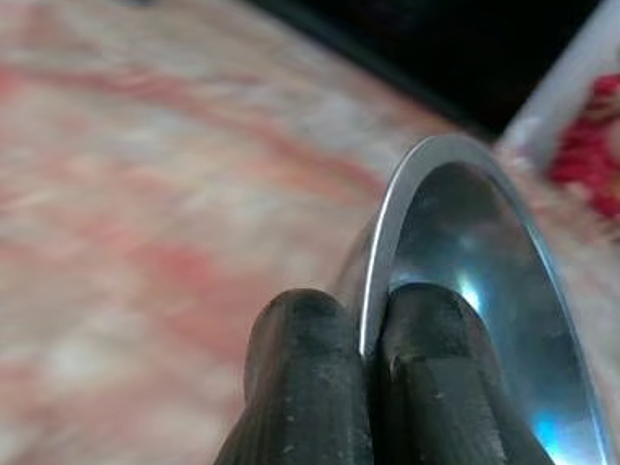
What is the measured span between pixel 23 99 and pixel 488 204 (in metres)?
0.308

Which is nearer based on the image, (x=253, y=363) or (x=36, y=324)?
(x=253, y=363)

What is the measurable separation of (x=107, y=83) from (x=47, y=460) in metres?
0.319

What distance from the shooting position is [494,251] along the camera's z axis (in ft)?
0.660

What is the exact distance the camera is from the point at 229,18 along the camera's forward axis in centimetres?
78.9

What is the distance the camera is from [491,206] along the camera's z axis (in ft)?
0.629

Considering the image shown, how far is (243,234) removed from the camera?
1.314 ft

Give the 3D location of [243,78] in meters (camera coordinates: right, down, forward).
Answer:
(-0.061, -0.141, 0.631)

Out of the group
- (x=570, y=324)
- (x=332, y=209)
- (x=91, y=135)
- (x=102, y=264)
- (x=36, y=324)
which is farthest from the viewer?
(x=332, y=209)

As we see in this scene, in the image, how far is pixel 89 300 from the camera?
0.287 meters

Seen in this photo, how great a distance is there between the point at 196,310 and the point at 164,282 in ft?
0.070

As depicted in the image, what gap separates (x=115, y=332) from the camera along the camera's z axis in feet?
0.915

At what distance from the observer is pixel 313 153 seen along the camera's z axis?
1.865 feet

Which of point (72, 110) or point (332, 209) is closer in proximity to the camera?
point (72, 110)

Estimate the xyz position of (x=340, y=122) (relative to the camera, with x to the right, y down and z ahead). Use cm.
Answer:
(3.1, -10.9, 68.0)

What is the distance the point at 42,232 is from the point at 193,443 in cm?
12.6

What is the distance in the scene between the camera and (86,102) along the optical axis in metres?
0.434

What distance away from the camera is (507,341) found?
0.678 ft

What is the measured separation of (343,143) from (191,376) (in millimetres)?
391

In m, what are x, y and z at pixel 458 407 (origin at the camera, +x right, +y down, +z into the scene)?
(0.015, 0.018, 0.066)

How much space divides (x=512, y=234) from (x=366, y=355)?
12.4 centimetres

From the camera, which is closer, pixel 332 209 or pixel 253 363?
pixel 253 363

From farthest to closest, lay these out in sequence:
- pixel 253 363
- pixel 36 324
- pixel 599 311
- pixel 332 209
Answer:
pixel 599 311, pixel 332 209, pixel 36 324, pixel 253 363
